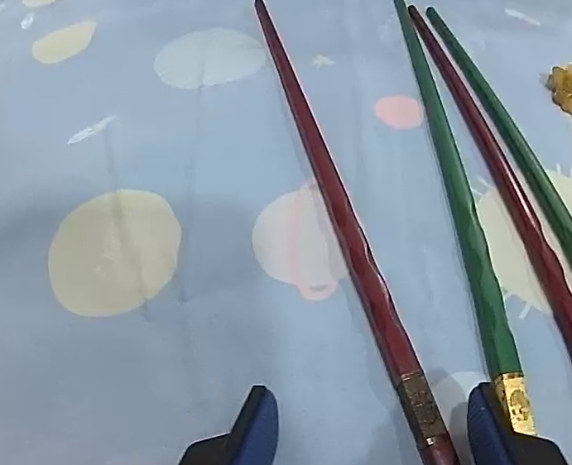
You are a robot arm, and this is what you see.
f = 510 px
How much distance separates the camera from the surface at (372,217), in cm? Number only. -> 16.1
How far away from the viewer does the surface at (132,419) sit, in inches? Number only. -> 4.9
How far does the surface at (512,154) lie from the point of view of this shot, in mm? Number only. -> 177
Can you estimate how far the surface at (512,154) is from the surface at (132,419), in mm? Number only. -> 158
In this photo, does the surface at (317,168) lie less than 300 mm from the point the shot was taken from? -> yes
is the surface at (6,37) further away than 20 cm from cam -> yes
